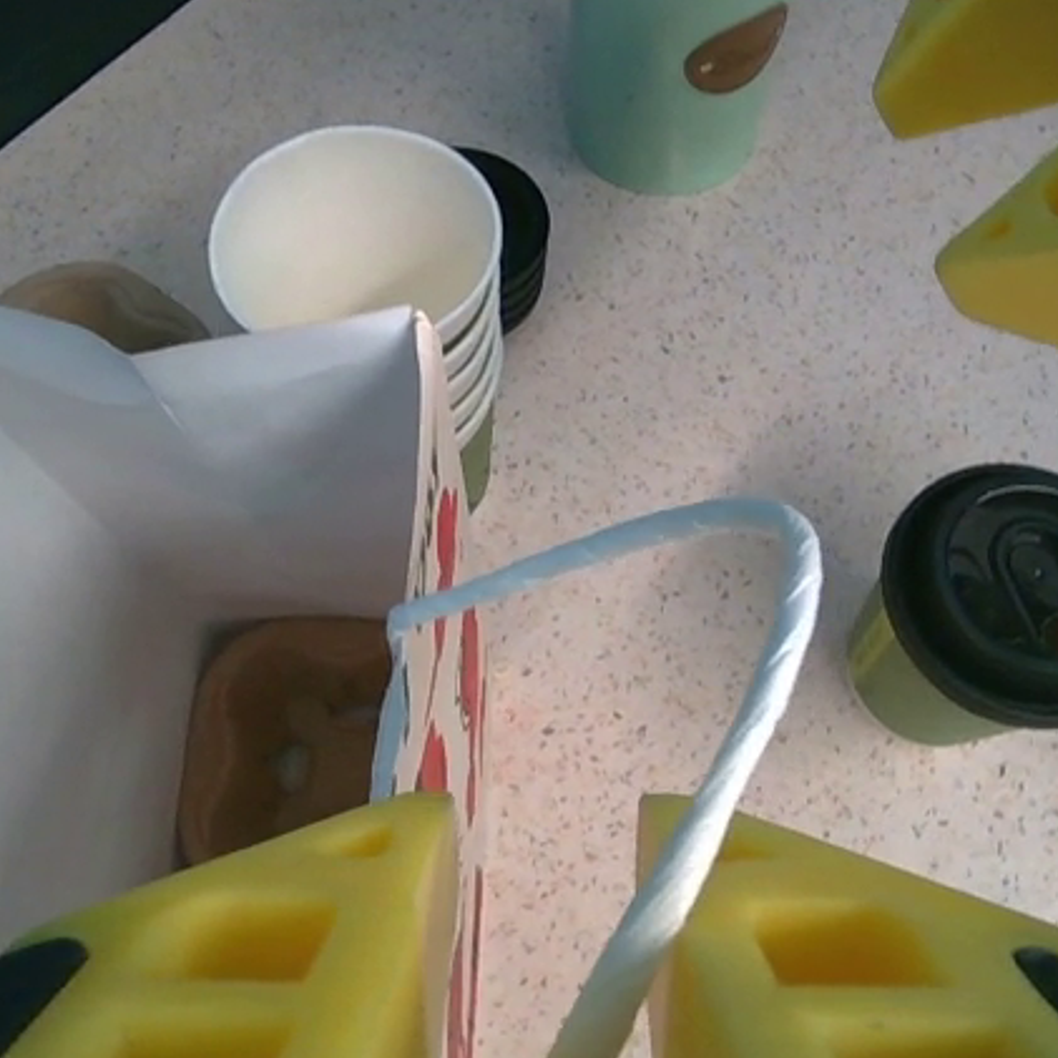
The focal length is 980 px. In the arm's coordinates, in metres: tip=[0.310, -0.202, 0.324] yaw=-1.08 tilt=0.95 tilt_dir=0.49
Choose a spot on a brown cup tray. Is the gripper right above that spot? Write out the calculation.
Brown cup tray: pixel (295, 740)
Going straight down, the gripper lands at: (553, 949)
Offset right in the picture ≈ -0.103 m
Offset up in the picture ≈ 0.074 m
Picture right, in the arm's axes = (cos(yaw), sin(yaw)) = (cos(-1.08), sin(-1.08)) = (0.471, -0.882)
Picture up, in the arm's axes = (-sin(yaw), cos(yaw)) = (0.882, 0.471)
Move = offset right * picture right + offset up * picture up = -0.103 * (0.471, -0.882) + 0.074 * (0.882, 0.471) = (0.017, 0.126) m
Target = tip + move = (0.310, -0.202) + (0.017, 0.126) = (0.327, -0.076) m
Length of the move = sqrt(0.017^2 + 0.126^2) = 0.127 m
Lined up (within 0.02 m)? 0.127 >= 0.02, so no
